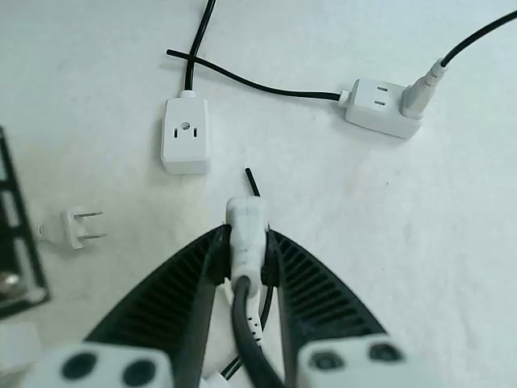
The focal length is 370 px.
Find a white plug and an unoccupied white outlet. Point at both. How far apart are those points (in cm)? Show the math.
White plug: at (244, 213), depth ≈ 13.7 cm
Unoccupied white outlet: at (184, 136), depth ≈ 22.9 cm
Gap in the image plane ≈ 5.8 cm
Depth gap = 22.9 - 13.7 = 9.2 cm
Total distance = √(gap in the image plane² + depth gap²) = √(5.8² + 9.2²) = 10.9 cm
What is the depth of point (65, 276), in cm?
21.3
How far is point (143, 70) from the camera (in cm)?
27.3
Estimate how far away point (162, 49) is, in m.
0.28
